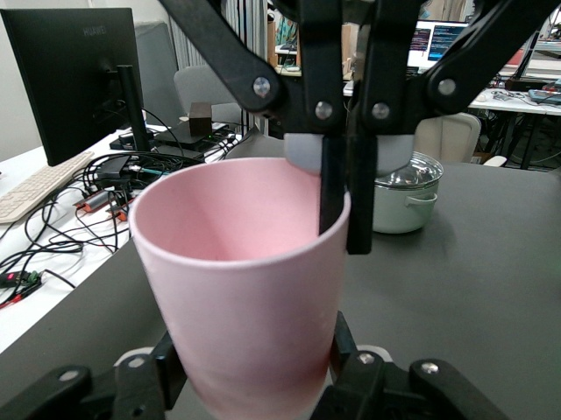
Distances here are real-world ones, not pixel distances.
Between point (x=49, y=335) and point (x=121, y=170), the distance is 548 mm.
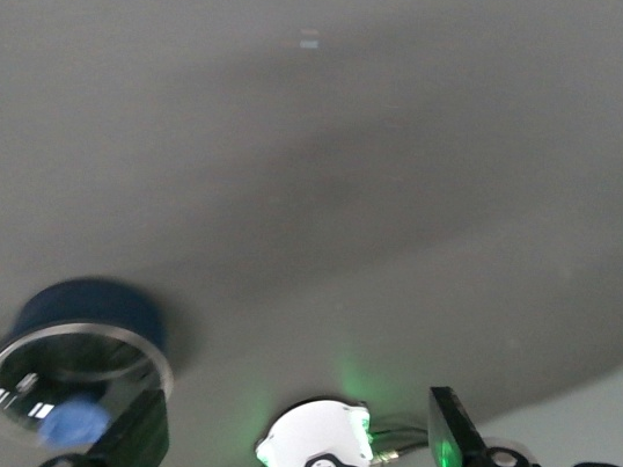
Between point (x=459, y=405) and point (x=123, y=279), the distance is 457 mm.
